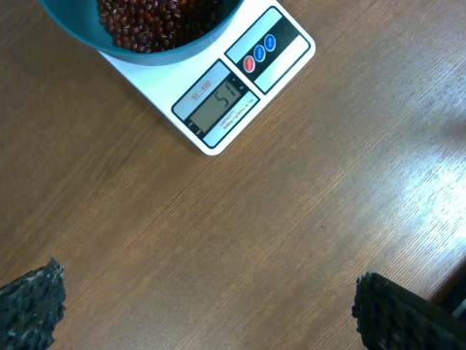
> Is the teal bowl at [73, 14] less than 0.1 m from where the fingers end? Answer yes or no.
No.
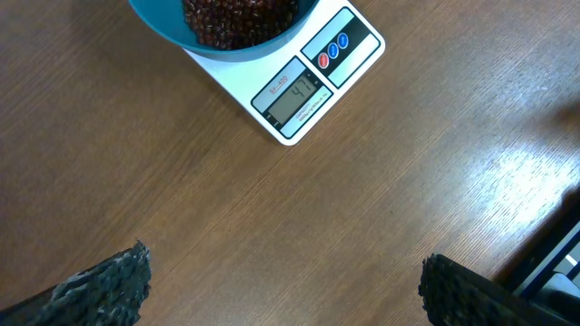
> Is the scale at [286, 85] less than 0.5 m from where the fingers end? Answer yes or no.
Yes.
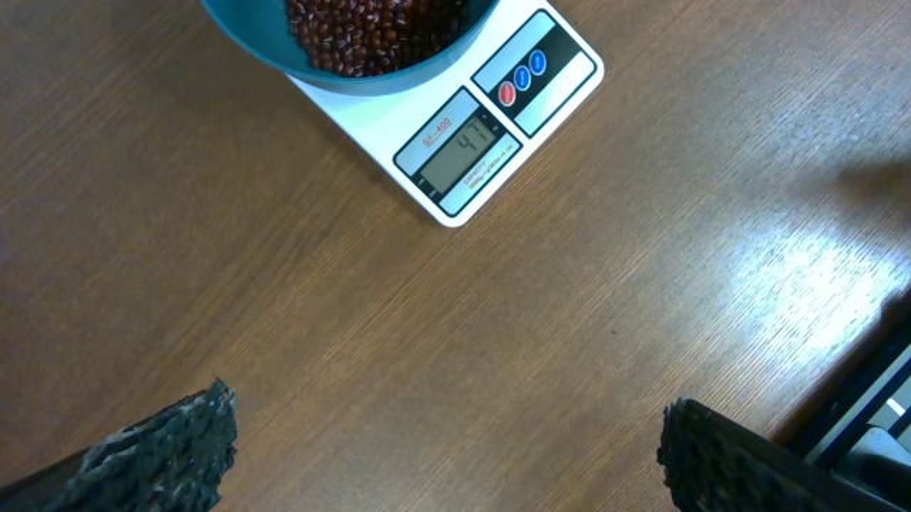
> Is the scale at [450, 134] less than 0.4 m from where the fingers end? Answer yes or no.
Yes.
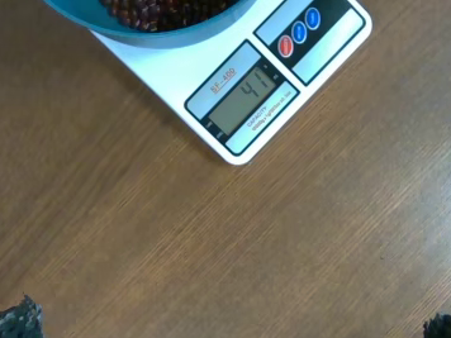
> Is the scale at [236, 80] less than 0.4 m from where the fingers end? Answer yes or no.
Yes.
